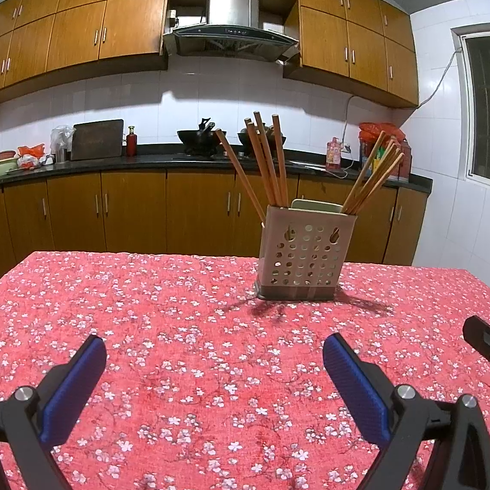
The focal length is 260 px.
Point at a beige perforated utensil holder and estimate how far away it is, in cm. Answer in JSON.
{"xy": [305, 237], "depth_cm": 35.9}
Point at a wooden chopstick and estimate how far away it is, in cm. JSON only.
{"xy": [284, 193], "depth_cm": 32.0}
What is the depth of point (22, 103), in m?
1.515
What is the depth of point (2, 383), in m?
0.197
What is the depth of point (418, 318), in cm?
34.8
